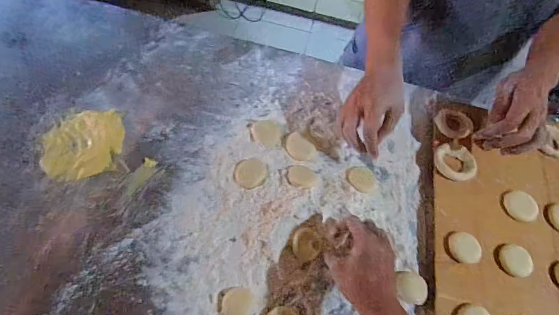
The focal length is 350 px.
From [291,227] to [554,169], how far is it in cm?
46.5

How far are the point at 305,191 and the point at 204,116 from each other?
0.226 metres

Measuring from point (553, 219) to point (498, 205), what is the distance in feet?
0.293

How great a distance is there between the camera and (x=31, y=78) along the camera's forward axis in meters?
0.631

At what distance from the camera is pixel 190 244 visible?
0.522m

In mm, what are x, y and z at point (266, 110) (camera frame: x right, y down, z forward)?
(-23, -85, 640)

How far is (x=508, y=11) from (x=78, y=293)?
0.842 metres

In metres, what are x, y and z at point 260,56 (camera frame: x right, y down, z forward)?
(-0.039, -0.201, 0.703)

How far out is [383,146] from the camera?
626mm

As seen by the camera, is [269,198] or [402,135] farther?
[402,135]

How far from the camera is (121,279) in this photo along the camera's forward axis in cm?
49.2

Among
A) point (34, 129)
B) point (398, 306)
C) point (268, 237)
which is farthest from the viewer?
point (34, 129)

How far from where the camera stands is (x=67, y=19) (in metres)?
0.692

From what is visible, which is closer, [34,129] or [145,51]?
[34,129]

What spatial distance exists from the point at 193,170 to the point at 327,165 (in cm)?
22.2

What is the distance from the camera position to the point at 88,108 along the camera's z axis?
23.90 inches

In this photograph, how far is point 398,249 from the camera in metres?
0.534

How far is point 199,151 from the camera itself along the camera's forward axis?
591 mm

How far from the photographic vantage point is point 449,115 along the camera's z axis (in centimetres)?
62.6

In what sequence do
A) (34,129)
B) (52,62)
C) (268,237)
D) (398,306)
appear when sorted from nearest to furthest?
1. (398,306)
2. (268,237)
3. (34,129)
4. (52,62)

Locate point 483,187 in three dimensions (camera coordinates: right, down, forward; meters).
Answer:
(0.329, 0.049, 0.572)

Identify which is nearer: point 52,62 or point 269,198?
point 269,198

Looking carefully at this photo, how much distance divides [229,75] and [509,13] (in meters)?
0.527
